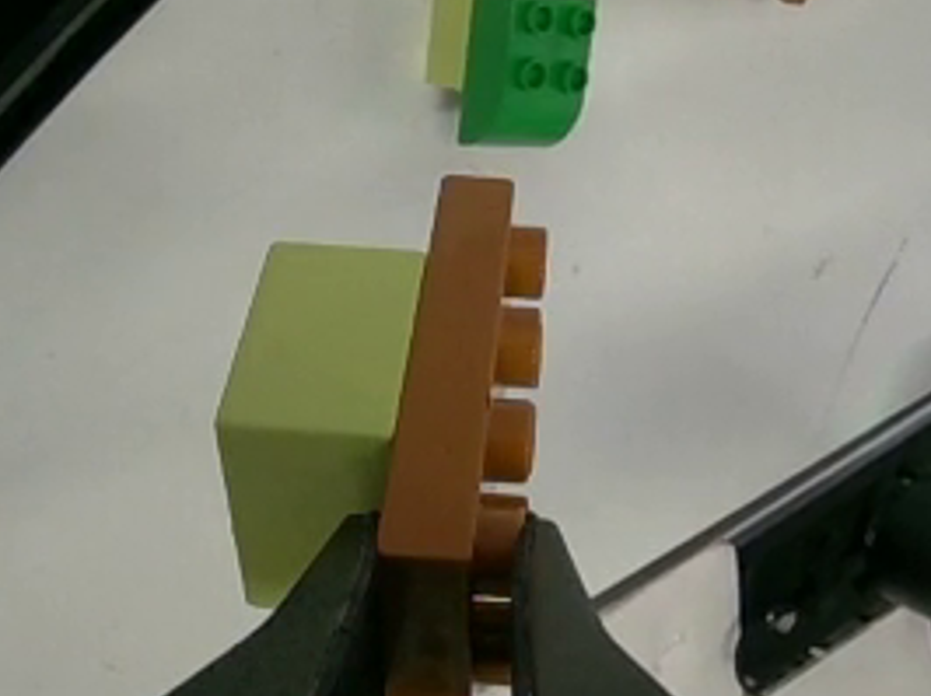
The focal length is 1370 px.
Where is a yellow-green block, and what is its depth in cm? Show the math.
Location: (313, 396)
Endpoints: (222, 408), (391, 438)
Size in the image = sqrt((391 - 222)^2 + (438 - 408)^2) = 172 px
Physical size: about 1.8 cm
Depth = focal length * physical size / size in the image = 1370 * 1.8 / 172 = 14.3 cm
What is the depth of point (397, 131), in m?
0.417
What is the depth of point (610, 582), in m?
0.544
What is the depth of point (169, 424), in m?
0.397
